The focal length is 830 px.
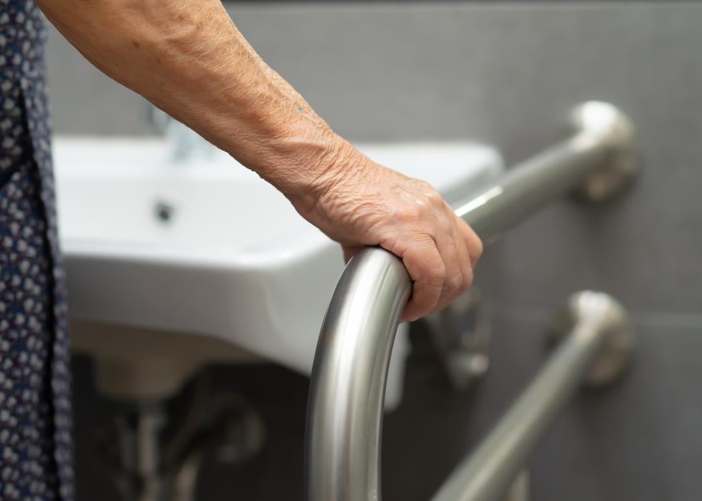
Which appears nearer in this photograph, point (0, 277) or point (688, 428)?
point (0, 277)

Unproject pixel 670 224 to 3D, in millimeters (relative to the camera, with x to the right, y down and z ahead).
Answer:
(330, -27, 858)

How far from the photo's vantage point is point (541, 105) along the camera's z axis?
86 cm

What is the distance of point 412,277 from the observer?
35 centimetres

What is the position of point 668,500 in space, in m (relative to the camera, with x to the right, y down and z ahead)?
(0.34, 0.27, 0.90)

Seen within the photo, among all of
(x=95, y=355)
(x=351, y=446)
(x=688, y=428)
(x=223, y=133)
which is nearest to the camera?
(x=351, y=446)

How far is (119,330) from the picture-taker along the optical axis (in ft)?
2.19

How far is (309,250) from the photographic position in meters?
0.51

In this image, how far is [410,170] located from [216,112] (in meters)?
0.45

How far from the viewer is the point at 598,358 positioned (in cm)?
87

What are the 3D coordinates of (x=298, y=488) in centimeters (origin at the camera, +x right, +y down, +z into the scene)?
(-6, 29, 101)

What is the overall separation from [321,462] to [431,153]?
62cm

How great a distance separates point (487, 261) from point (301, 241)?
1.31 ft

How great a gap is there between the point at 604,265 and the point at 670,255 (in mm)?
67

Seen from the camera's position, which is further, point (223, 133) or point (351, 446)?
point (223, 133)

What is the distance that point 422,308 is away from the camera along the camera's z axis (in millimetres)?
366

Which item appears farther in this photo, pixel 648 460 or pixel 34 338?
pixel 648 460

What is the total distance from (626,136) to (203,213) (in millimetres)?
431

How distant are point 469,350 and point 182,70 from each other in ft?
2.02

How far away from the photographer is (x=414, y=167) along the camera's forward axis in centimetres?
80

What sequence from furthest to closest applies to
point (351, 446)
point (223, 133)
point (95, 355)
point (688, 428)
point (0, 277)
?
point (688, 428), point (95, 355), point (0, 277), point (223, 133), point (351, 446)

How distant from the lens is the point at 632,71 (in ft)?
2.73

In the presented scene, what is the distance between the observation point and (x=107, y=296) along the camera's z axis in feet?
1.81
